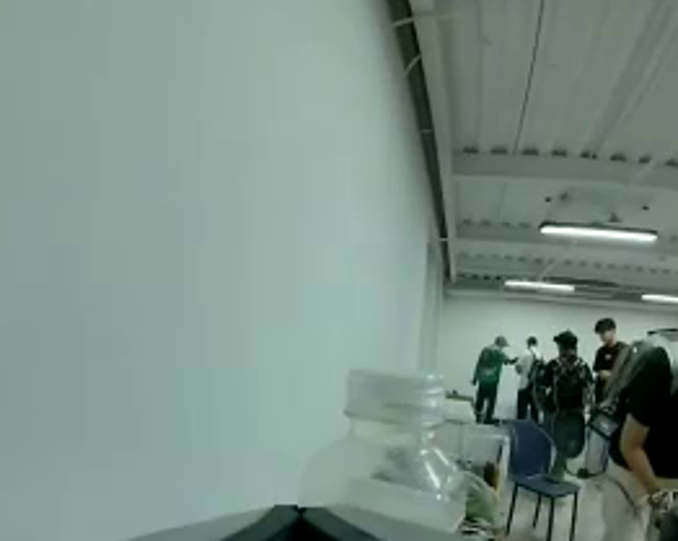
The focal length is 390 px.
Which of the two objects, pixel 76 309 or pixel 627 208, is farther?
pixel 627 208

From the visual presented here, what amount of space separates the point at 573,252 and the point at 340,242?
497.2cm

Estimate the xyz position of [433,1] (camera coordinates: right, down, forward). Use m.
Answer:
(0.420, -1.167, 1.546)

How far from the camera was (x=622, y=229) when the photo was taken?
348.8cm

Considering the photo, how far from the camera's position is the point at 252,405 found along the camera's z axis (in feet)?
2.053

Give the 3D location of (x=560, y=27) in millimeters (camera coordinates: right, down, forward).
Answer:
(1143, -1265, 1767)

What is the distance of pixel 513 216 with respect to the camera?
4409 mm

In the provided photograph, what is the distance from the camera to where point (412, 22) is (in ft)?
5.593

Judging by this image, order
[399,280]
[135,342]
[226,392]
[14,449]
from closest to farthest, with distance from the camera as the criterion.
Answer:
[14,449] < [135,342] < [226,392] < [399,280]

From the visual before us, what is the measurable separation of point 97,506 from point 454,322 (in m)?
6.162

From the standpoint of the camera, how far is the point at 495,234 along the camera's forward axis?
4828 millimetres

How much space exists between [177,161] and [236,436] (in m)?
0.422

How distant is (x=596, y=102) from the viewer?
7.465 ft

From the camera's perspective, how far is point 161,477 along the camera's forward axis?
405mm

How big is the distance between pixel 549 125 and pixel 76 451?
3180 millimetres

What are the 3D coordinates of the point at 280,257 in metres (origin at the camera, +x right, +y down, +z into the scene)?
(-0.108, -0.025, 0.723)

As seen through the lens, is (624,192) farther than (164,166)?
Yes

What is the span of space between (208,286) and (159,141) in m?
0.195

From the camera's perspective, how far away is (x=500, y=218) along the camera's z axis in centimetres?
458.6

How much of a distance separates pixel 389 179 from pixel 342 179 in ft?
2.229

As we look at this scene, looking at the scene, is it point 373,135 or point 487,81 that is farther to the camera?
point 487,81

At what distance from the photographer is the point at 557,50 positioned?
1936 millimetres

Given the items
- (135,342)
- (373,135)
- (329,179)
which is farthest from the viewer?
(373,135)
